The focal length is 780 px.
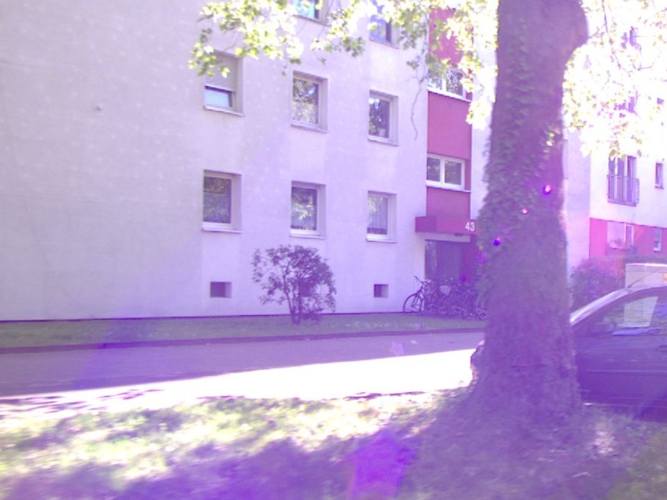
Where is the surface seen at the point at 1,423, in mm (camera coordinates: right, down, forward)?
(-2625, 1350, 6629)

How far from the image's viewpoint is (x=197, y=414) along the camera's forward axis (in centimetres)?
704

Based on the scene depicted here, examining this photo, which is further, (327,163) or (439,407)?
(327,163)

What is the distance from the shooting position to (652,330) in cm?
777

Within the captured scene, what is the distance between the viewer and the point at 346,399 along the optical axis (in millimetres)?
8504

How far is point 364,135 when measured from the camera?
22086 millimetres

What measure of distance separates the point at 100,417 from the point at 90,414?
9 cm

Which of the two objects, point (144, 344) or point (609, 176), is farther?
point (609, 176)

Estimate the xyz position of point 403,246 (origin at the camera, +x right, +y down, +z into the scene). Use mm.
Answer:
(2097, -99, 22931)

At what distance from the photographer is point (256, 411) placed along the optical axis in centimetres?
711

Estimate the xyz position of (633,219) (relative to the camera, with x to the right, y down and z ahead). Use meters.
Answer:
(12.55, -1.28, 31.47)

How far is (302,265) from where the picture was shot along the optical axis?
55.7ft

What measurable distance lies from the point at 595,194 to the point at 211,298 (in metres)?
17.2

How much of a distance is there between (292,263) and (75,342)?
5590 millimetres

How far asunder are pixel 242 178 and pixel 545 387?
47.0ft

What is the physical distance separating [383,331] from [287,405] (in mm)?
8384

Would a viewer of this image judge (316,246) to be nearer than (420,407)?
No

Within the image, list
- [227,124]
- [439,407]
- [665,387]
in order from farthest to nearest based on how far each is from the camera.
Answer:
1. [227,124]
2. [665,387]
3. [439,407]

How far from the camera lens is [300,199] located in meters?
23.0

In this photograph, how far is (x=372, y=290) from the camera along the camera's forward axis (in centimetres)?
2463

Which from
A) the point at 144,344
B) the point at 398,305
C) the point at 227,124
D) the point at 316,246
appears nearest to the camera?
the point at 144,344

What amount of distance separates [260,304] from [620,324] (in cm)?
1293

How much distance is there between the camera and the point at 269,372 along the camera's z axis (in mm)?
10141
